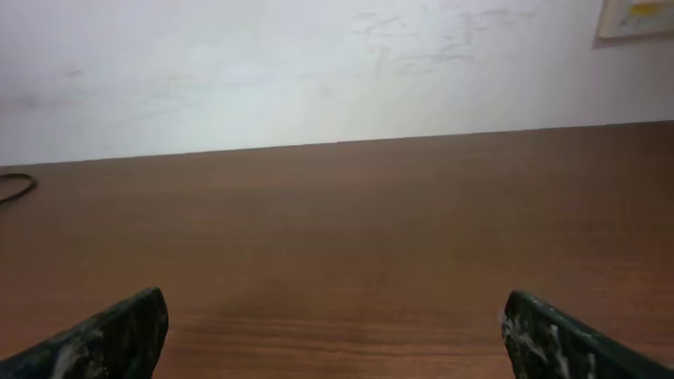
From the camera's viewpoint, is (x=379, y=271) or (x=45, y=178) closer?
(x=379, y=271)

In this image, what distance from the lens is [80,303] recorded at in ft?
1.14

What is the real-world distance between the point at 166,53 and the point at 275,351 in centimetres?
53.1

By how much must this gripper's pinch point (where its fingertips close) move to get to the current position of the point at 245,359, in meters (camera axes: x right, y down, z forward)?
(-0.071, 0.103, 0.178)

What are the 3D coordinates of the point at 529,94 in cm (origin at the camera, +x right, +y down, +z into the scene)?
(32.3, -15.6, 56.2)

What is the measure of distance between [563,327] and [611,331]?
26.2 cm

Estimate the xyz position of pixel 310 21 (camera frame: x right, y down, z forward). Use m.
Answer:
(-0.038, -0.263, 0.538)

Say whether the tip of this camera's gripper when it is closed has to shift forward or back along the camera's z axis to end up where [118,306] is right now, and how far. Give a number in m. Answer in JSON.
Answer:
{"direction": "back", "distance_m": 0.017}

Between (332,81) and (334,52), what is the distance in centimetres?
4.8

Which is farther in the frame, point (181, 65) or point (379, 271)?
point (181, 65)

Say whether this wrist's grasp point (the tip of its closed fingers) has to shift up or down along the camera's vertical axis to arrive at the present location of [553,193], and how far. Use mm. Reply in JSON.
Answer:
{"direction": "up", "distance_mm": 29}

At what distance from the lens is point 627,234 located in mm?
347

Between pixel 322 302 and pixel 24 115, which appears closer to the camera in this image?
pixel 322 302

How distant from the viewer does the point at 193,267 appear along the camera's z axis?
37.7 centimetres

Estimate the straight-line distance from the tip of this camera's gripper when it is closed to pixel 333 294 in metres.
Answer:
0.24

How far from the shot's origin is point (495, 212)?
15.92 inches

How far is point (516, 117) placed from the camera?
582mm

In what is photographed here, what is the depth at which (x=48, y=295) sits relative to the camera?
1.196ft

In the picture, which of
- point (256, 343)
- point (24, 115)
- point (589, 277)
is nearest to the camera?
point (256, 343)

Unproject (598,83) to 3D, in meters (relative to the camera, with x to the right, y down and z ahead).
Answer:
(0.425, -0.168, 0.544)

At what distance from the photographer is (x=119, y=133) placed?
0.67m

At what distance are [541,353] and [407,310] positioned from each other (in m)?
0.23

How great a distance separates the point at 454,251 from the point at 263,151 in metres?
0.41

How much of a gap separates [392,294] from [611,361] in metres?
0.26

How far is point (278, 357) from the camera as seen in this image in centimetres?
27.1

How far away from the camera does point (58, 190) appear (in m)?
0.59

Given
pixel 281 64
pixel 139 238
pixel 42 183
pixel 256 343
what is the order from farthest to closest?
pixel 42 183 > pixel 281 64 > pixel 139 238 > pixel 256 343
